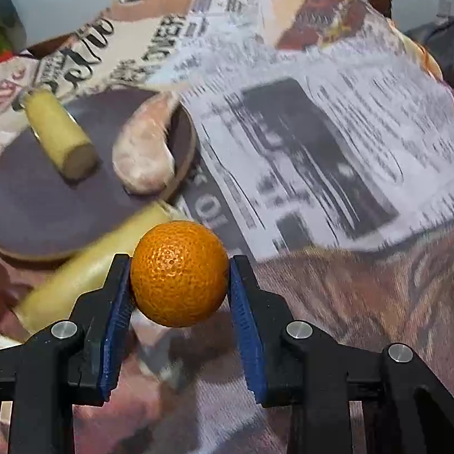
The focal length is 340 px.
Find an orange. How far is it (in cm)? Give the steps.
Pixel: (179, 261)
Opposite edges: (179, 221), (179, 327)
Apparent span = 327 - 221 = 106 px
Actual span ≈ 3.5 cm
Distance = focal length · actual span / apparent span = 340 · 3.5 / 106 = 11.2 cm
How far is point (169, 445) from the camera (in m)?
0.118
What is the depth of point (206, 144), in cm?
26.2
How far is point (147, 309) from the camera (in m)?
0.103
